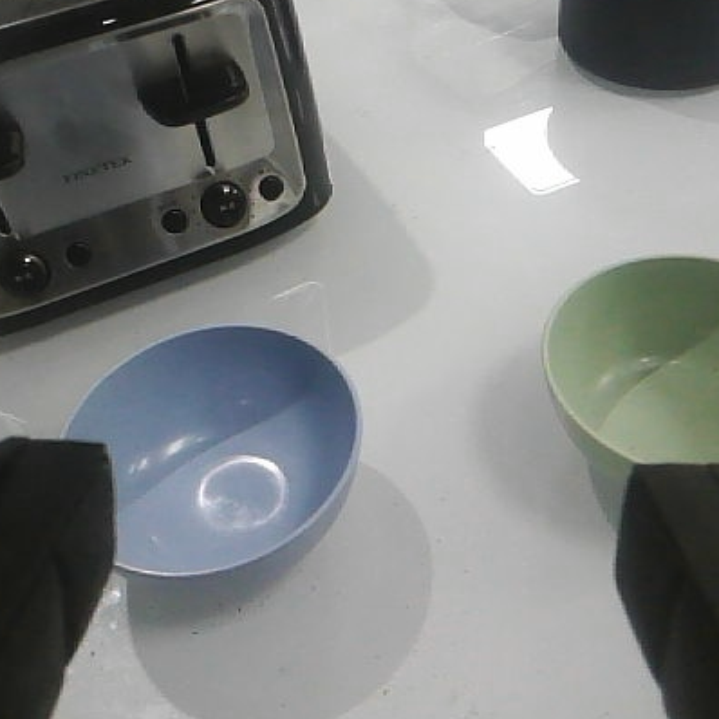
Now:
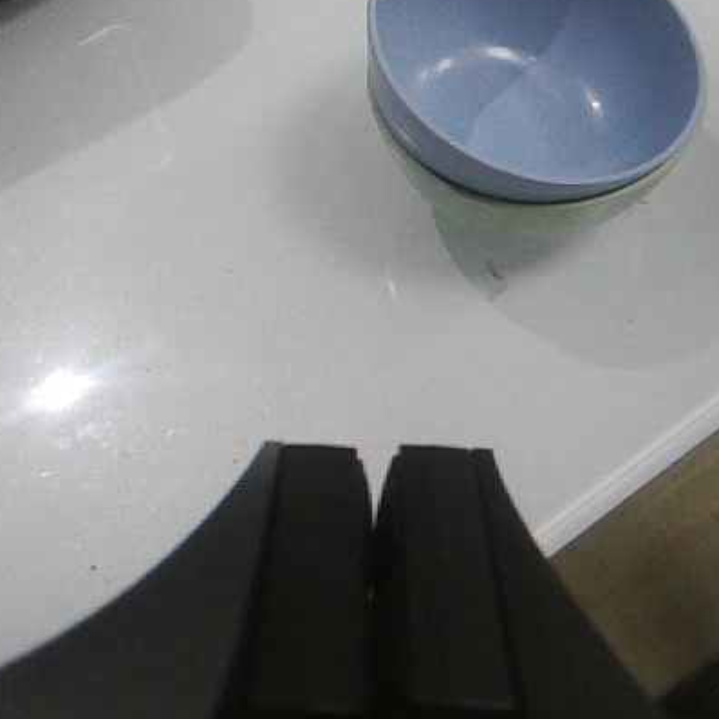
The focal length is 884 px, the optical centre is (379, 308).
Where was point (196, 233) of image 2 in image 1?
[366, 473]
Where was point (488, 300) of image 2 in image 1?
hidden
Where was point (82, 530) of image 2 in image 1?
out of view
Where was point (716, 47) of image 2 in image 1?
out of view
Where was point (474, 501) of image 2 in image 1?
on the gripper
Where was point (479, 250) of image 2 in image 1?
hidden
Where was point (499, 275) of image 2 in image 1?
hidden
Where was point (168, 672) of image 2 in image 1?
on the gripper
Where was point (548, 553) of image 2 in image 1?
out of view
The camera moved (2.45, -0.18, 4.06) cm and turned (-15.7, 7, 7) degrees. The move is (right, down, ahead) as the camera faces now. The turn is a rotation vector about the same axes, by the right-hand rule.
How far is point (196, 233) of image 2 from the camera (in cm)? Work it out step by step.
Match in image 1: (366, 473)
Lens distortion: small
Corrected for the turn = (366, 473) rotated by (15.7, -7, -7) degrees = (263, 236)
Parallax in x = 263 − 196 = 67 px
Pixels from centre = 263 − 379 = -116 px
Depth = (focal length × move right − pixels from centre × move ahead) / parallax = (884 × 2.45 − (-116) × 4.06) / 67 = (2165.8 − (-470.96)) / 67 = 2636.76 / 67 = 39.4 cm
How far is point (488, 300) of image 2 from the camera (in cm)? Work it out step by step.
Match in image 1: hidden, so can't triangulate
Estimated depth ≈ 37.1 cm
